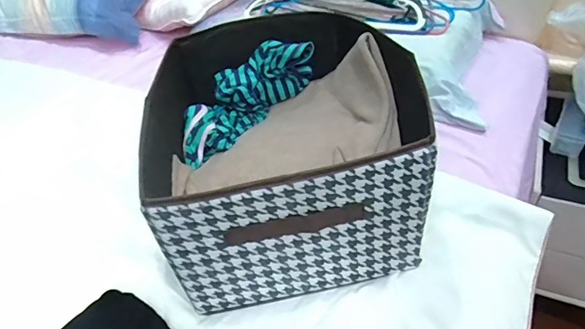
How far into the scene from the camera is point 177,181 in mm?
560

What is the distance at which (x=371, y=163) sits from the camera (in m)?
0.391

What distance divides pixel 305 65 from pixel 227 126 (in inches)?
6.75

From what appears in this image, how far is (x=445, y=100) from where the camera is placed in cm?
67.9

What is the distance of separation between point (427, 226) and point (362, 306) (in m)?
0.143

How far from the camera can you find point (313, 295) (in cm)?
49.5

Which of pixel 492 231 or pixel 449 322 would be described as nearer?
pixel 449 322

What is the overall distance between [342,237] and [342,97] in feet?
0.956

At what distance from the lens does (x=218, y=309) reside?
49.2 cm

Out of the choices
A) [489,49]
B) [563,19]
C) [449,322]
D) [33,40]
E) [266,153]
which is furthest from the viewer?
[33,40]

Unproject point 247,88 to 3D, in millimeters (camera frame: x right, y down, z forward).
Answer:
(-75, -127, 695)

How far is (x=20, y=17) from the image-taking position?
3.697ft

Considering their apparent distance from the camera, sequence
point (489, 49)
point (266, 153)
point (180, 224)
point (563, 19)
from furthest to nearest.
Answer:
1. point (489, 49)
2. point (563, 19)
3. point (266, 153)
4. point (180, 224)

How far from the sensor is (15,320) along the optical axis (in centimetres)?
50.8

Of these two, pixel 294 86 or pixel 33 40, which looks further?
pixel 33 40

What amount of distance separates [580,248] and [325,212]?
26.48 inches

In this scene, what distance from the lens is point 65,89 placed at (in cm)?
92.6

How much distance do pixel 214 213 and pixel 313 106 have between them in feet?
1.159

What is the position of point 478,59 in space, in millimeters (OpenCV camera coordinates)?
(352, -199, 785)

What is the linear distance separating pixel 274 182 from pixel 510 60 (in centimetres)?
63.0

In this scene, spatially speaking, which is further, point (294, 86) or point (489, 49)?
point (489, 49)

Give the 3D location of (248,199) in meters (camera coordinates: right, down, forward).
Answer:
(-0.041, 0.033, 0.391)

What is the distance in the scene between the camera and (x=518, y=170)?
2.151 ft
